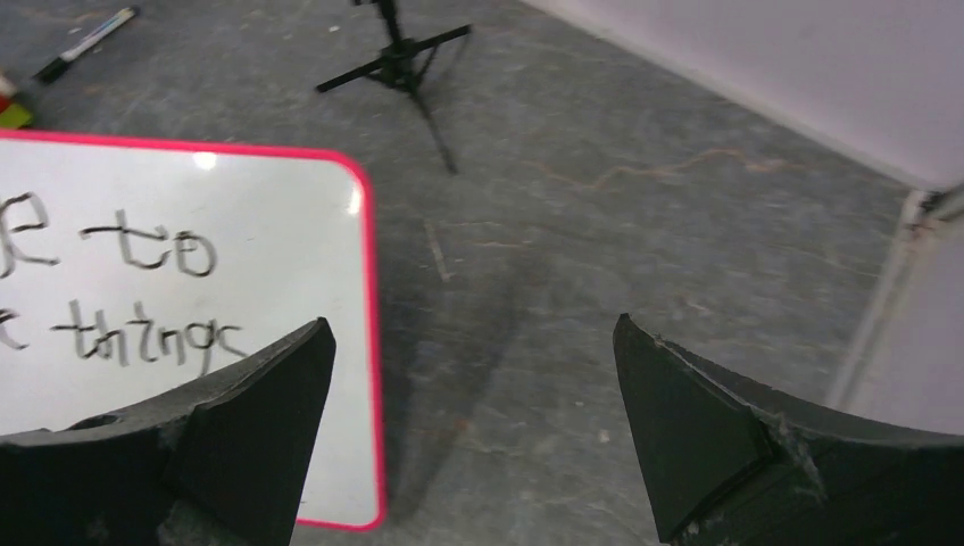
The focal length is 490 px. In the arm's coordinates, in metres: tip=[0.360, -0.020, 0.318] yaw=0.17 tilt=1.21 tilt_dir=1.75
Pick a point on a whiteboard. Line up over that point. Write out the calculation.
Whiteboard: at (185, 245)
Where the gripper would land: (486, 403)
Offset right in the picture ≈ -0.187 m
Offset up in the picture ≈ 0.084 m
Picture right, in the arm's axes = (cos(yaw), sin(yaw)) = (cos(0.17), sin(0.17)) = (0.986, 0.169)
Picture up, in the arm's axes = (-sin(yaw), cos(yaw)) = (-0.169, 0.986)
Move = offset right · picture right + offset up · picture up = -0.187 · (0.986, 0.169) + 0.084 · (-0.169, 0.986) = (-0.199, 0.051) m
Goal = tip + move = (0.360, -0.020) + (-0.199, 0.051) = (0.161, 0.031) m
Distance to move = √((-0.199)² + 0.051²) = 0.205 m
Lined up already (within 0.02 m)? 0.205 ≥ 0.02, so no
